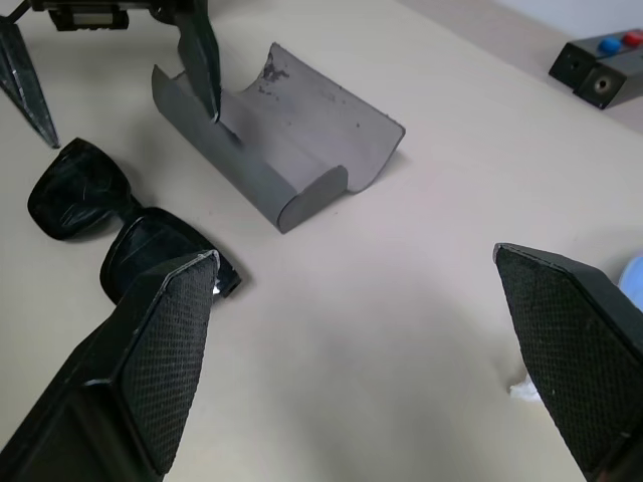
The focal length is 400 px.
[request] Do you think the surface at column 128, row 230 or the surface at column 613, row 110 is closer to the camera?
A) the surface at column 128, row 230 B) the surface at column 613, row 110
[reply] A
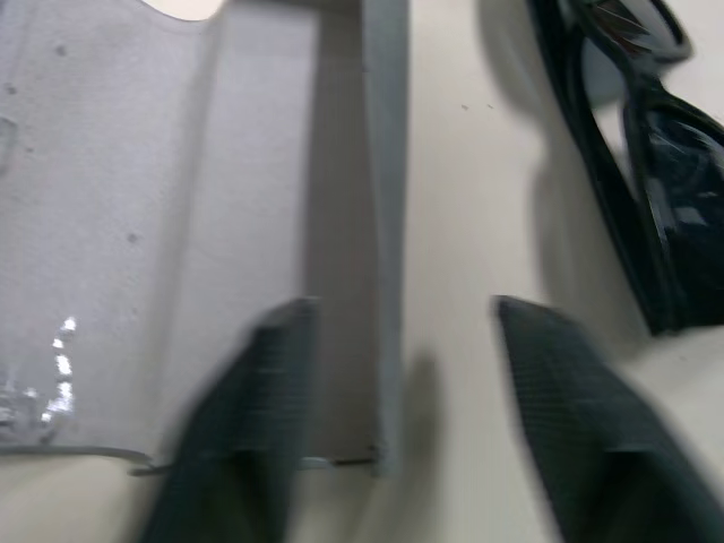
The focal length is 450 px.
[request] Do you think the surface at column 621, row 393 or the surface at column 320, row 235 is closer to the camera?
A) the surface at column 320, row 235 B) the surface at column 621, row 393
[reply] B
